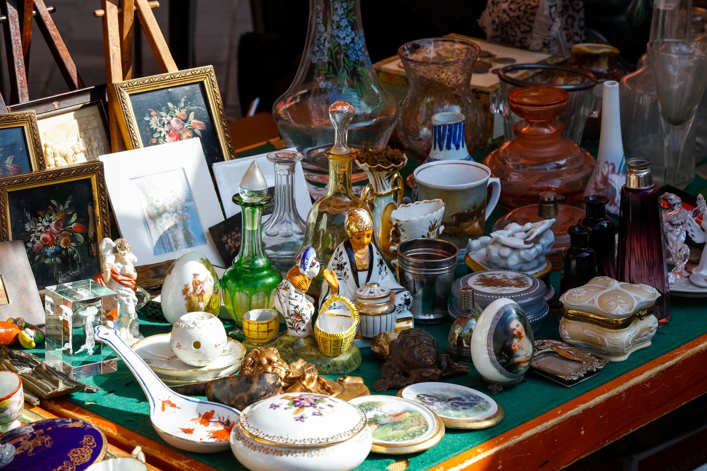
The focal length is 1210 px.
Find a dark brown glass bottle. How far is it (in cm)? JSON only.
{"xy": [642, 235], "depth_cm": 130.0}
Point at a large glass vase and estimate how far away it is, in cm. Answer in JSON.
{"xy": [438, 91], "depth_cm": 162.5}
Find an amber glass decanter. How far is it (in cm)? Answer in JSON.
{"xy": [334, 198], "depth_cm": 134.5}
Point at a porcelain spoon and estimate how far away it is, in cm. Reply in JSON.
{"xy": [176, 407], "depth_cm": 116.6}
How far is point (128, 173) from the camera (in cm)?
142.5
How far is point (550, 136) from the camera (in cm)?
154.1
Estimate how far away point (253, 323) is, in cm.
126.1
